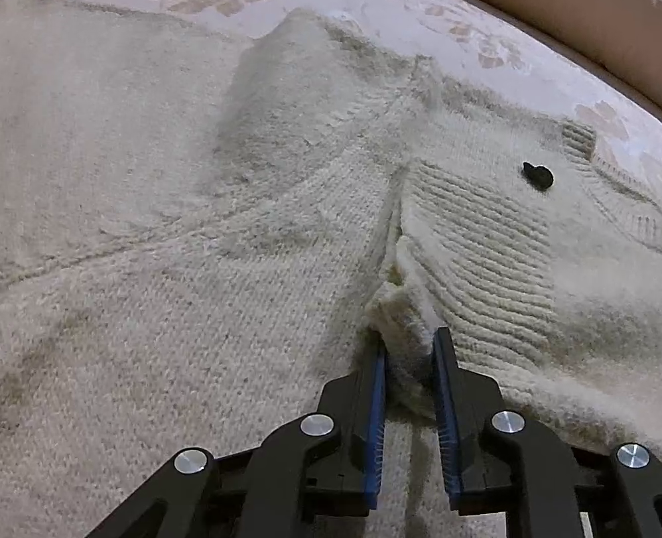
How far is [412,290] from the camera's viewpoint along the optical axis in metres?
0.12

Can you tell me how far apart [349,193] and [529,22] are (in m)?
0.50

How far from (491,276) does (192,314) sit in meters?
0.10

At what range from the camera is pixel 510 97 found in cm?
25.2

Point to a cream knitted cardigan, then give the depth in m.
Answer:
(151, 277), 0.105 m

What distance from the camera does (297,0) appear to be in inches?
9.93

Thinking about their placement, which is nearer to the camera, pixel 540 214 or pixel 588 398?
pixel 588 398

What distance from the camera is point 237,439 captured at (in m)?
0.09

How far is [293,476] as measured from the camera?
0.07 metres

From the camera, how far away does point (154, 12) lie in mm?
197

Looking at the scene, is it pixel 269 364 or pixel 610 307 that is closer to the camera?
pixel 269 364

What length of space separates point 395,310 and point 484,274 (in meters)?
0.04

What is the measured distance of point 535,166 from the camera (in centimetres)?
18.8

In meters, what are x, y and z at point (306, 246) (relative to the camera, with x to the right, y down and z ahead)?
(-0.008, -0.007, 0.123)

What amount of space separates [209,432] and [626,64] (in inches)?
25.30

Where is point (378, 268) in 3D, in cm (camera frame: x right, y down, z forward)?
(1.5, 0.0, 12.6)

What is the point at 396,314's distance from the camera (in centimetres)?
10.9

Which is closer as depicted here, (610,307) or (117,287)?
(117,287)
